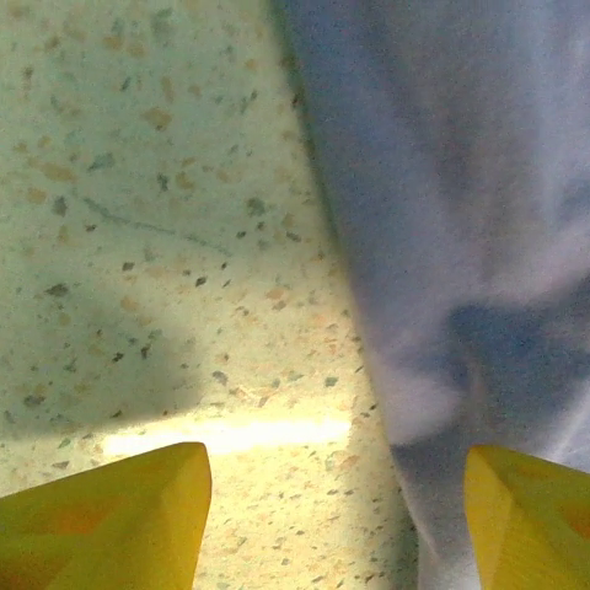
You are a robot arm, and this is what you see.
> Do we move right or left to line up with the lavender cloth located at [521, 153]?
right
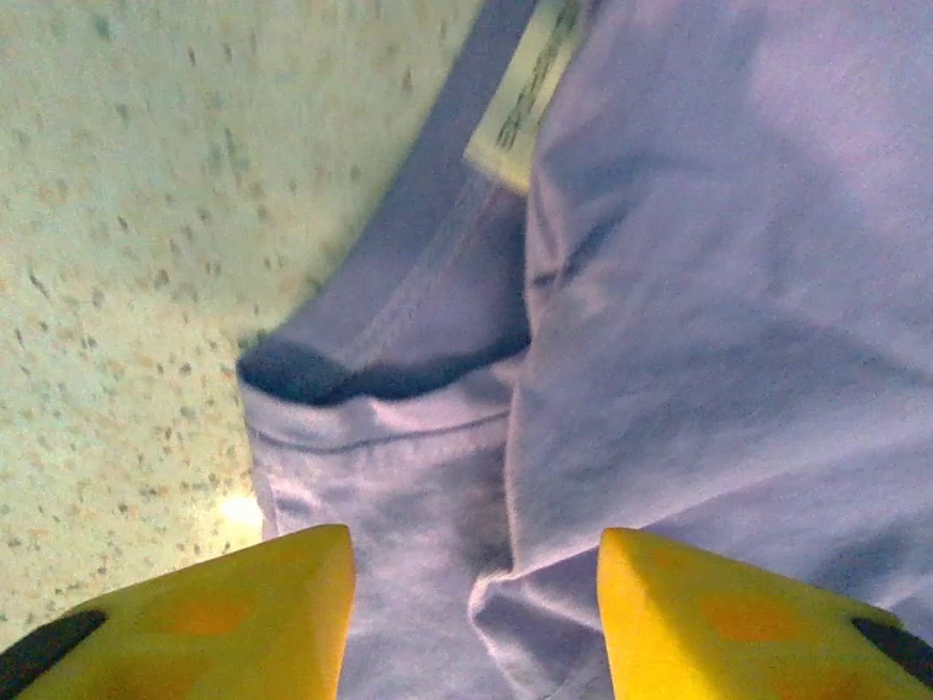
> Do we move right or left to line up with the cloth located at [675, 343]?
right
